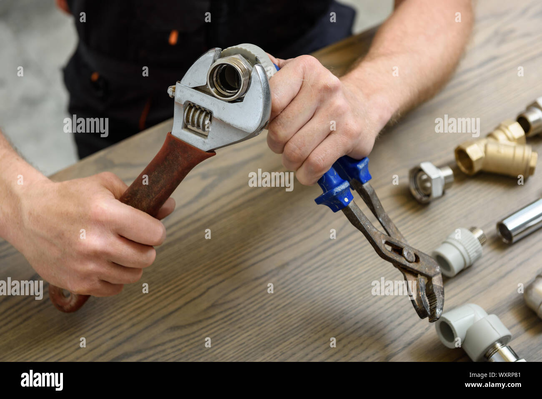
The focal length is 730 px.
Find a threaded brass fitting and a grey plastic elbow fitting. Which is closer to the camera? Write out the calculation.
Threaded brass fitting: pixel (498, 152), depth ≈ 71.3 cm
Grey plastic elbow fitting: pixel (476, 334), depth ≈ 60.3 cm
Comparison: 60.3 < 71.3
Closer to the camera: grey plastic elbow fitting
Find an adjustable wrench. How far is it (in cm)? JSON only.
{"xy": [200, 128], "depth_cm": 56.5}
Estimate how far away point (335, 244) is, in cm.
69.1
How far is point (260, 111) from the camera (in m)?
0.543
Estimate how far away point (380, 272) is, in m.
0.669
